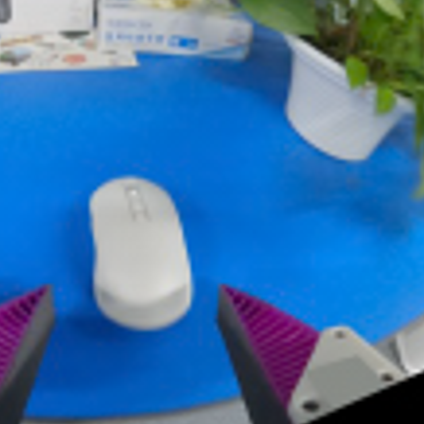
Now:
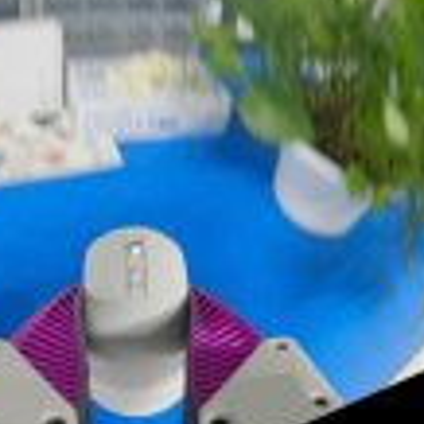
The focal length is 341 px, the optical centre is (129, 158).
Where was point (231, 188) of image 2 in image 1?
[242, 102]
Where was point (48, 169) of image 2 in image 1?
[67, 67]
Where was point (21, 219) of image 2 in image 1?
[31, 98]
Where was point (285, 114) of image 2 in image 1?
[286, 6]
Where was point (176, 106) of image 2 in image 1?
[197, 26]
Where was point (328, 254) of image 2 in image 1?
[338, 176]
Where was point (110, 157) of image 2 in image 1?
[128, 63]
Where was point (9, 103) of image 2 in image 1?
[43, 16]
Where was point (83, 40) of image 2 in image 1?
out of view
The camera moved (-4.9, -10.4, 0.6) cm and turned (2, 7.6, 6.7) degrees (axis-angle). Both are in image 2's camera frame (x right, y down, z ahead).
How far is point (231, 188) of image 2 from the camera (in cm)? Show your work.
Match in image 1: (242, 102)
Lens distortion: too large to triangulate
Estimated depth ≈ 40.8 cm
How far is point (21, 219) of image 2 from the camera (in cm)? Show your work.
Match in image 1: (31, 98)
Lens distortion: too large to triangulate
Estimated depth ≈ 34.7 cm
